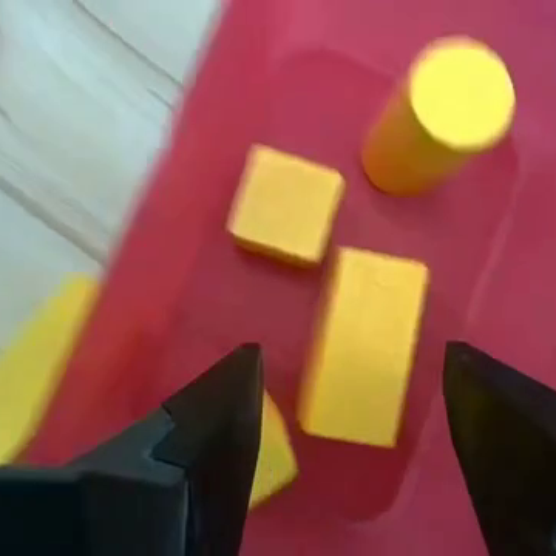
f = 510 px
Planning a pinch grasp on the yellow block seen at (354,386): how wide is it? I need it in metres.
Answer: Roughly 0.030 meters.
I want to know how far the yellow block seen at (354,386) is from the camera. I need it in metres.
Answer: Roughly 0.153 meters.
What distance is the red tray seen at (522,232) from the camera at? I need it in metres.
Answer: Roughly 0.195 meters.
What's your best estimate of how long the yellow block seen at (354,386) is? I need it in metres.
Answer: Roughly 0.058 meters.
